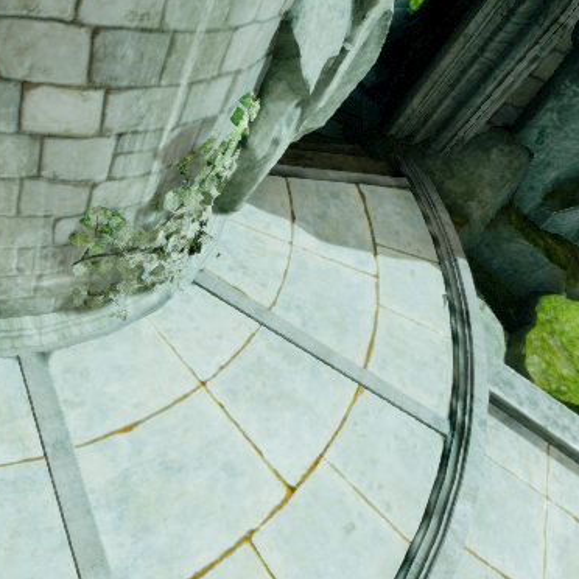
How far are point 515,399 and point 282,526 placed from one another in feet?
13.2

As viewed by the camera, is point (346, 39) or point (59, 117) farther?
point (346, 39)

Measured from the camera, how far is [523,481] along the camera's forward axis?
6.70 meters

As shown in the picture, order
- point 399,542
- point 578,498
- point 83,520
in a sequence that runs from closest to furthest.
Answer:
point 83,520, point 399,542, point 578,498

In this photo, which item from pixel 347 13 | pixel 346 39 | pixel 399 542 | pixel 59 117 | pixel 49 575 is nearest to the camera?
pixel 59 117

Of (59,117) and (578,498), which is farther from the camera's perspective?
(578,498)

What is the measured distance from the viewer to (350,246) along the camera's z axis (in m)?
7.69

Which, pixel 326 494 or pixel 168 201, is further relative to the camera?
pixel 326 494

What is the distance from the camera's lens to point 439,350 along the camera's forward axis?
726cm

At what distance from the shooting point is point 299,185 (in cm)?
798

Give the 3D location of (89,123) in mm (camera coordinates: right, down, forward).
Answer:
(-1289, -1063, 3092)

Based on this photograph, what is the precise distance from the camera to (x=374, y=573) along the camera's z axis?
5.02 metres

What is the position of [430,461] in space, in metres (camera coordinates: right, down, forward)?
(1.65, 2.04, 6.09)

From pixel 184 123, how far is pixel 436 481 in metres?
4.81

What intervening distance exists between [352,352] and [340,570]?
2514 mm

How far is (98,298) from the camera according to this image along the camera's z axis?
4849 mm

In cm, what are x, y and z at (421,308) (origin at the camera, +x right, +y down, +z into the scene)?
(193, 29, 759)

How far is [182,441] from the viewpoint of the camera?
192 inches

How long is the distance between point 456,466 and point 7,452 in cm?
485

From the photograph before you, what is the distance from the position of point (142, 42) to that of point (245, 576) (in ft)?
14.2

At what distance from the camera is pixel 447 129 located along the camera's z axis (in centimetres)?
903

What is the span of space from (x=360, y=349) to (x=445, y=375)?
136 cm

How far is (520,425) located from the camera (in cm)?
726
